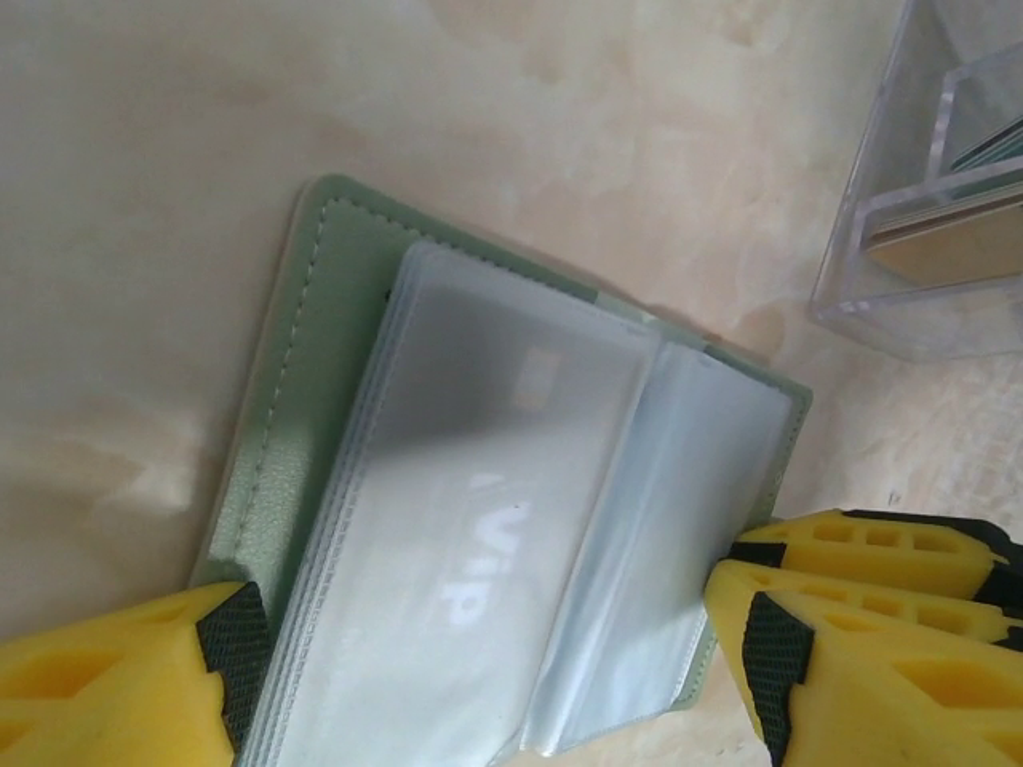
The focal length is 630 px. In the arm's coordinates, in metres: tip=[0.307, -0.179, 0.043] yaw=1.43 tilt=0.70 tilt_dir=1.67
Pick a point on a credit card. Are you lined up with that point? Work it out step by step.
Credit card: at (472, 560)
Going straight down, the gripper lands at: (441, 566)
Error right in the picture: about 0.006 m
Error up in the picture: about 0.000 m
Picture right, in the arm's axes = (cos(yaw), sin(yaw)) = (cos(1.43), sin(1.43)) = (0.140, 0.990)
Picture up, in the arm's axes = (-sin(yaw), cos(yaw)) = (-0.990, 0.140)
Move = error right * picture right + error up * picture up = 0.006 * (0.140, 0.990) + 0.000 * (-0.990, 0.140) = (0.001, 0.006) m
Target = tip + move = (0.307, -0.179) + (0.001, 0.006) = (0.308, -0.173) m
Length of the move = sqrt(0.001^2 + 0.006^2) = 0.006 m
Lined up (within 0.02 m)? 0.006 < 0.02, so yes
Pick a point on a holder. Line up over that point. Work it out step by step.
Holder: at (280, 462)
Going straight down, the gripper lands at: (441, 566)
Error right in the picture: about -0.021 m
Error up in the picture: about 0.022 m
Picture right, in the arm's axes = (cos(yaw), sin(yaw)) = (cos(1.43), sin(1.43)) = (0.140, 0.990)
Picture up, in the arm's axes = (-sin(yaw), cos(yaw)) = (-0.990, 0.140)
Move = error right * picture right + error up * picture up = -0.021 * (0.140, 0.990) + 0.022 * (-0.990, 0.140) = (-0.025, -0.018) m
Target = tip + move = (0.307, -0.179) + (-0.025, -0.018) = (0.282, -0.197) m
Length of the move = sqrt((-0.025)^2 + (-0.018)^2) = 0.031 m
Lined up to begin with (within 0.02 m)? 0.031 >= 0.02, so no
